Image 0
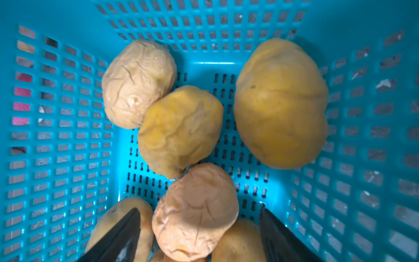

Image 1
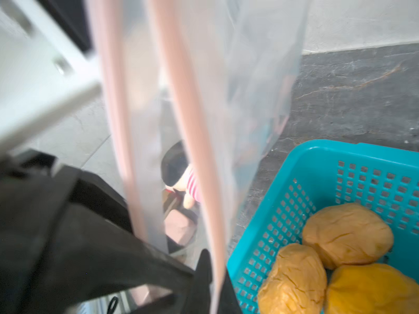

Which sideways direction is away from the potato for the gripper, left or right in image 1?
left
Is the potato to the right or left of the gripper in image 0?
right
